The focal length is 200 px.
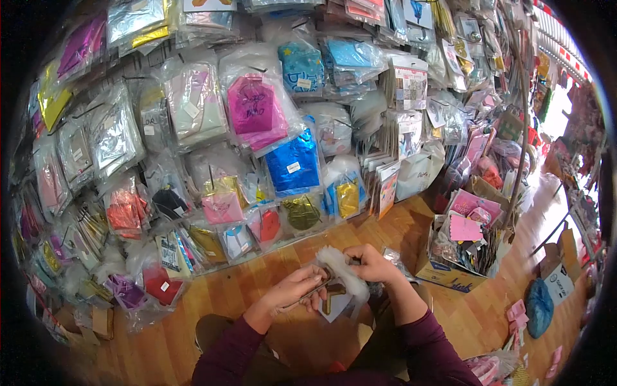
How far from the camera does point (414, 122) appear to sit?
629mm

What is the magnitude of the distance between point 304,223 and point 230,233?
1.019ft

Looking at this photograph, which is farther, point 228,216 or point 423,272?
point 423,272

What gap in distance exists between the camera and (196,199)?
49.6cm

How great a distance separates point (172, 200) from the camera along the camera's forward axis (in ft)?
1.34

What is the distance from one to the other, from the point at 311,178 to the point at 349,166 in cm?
21.8

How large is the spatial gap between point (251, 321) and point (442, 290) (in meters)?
0.91

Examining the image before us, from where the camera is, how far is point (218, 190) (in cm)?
47.4

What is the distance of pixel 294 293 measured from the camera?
32.0cm

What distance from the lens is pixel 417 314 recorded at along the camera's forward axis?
0.969ft

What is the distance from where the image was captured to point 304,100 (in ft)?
1.83

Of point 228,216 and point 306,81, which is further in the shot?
point 228,216

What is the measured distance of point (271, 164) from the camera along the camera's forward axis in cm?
53.8

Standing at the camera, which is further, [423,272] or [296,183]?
[423,272]

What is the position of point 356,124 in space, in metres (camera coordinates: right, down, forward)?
(0.135, -0.213, 0.551)

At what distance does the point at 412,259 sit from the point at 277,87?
0.99 meters

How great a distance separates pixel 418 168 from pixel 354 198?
428 millimetres

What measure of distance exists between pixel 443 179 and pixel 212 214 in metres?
1.18

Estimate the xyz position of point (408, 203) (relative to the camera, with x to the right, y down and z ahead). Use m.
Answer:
(0.626, 0.050, 1.175)

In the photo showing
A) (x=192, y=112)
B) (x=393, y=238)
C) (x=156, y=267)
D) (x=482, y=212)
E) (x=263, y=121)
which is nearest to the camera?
(x=192, y=112)

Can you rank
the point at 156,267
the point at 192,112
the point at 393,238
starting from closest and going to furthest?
the point at 192,112 → the point at 156,267 → the point at 393,238

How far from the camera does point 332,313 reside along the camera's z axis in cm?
40.2

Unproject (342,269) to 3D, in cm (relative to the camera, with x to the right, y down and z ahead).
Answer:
(5.7, 13.4, 34.1)
